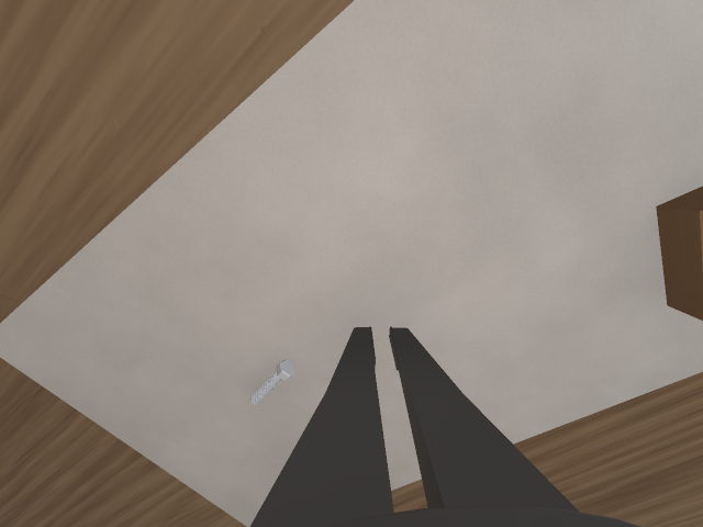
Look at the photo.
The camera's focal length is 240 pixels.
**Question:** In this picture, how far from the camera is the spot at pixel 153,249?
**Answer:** 9.8cm

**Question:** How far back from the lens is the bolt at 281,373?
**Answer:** 10.9cm

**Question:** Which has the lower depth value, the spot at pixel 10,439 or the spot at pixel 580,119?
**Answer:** the spot at pixel 580,119

